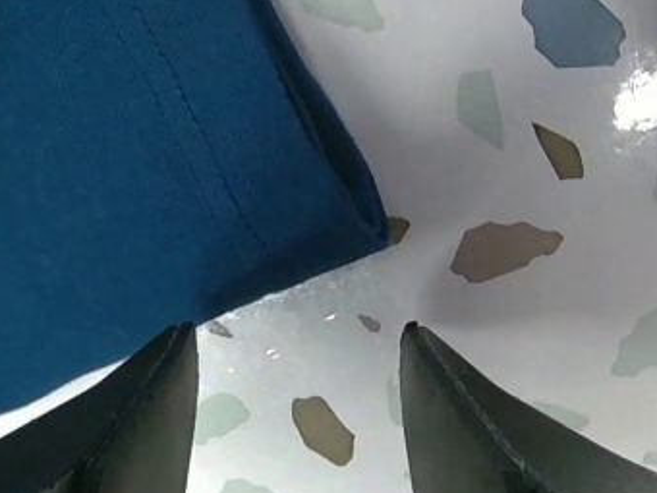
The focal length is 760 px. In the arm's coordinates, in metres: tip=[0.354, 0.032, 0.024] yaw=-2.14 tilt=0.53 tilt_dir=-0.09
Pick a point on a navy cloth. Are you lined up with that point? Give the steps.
Navy cloth: at (2, 124)
Going straight down, the gripper lands at: (314, 311)
Offset right in the picture ≈ -0.065 m
Offset up in the picture ≈ 0.038 m
Picture right, in the arm's axes = (cos(yaw), sin(yaw)) = (cos(-2.14), sin(-2.14)) = (-0.539, -0.842)
Picture up, in the arm's axes = (-sin(yaw), cos(yaw)) = (0.842, -0.539)
Move = offset right × picture right + offset up × picture up = -0.065 × (-0.539, -0.842) + 0.038 × (0.842, -0.539) = (0.067, 0.034) m
Goal = tip + move = (0.354, 0.032) + (0.067, 0.034) = (0.421, 0.066) m
Length of the move = √(0.067² + 0.034²) = 0.075 m
Lined up (within 0.02 m)? 0.075 ≥ 0.02, so no
